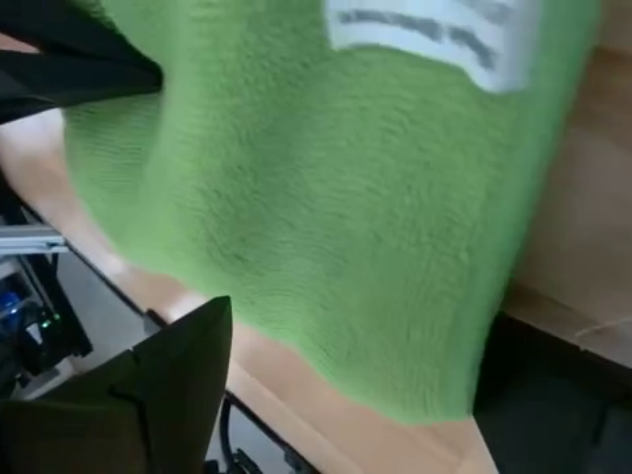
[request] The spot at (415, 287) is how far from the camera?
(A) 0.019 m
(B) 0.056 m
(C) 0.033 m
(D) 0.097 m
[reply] D
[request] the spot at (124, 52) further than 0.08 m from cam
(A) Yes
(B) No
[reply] A
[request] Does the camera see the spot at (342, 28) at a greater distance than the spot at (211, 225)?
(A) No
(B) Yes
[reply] A
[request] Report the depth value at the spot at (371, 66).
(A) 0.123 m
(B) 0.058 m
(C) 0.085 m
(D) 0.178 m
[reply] C
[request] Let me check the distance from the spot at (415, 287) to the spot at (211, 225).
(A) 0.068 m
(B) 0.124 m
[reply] A
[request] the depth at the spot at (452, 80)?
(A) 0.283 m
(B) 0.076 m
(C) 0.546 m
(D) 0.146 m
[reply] B
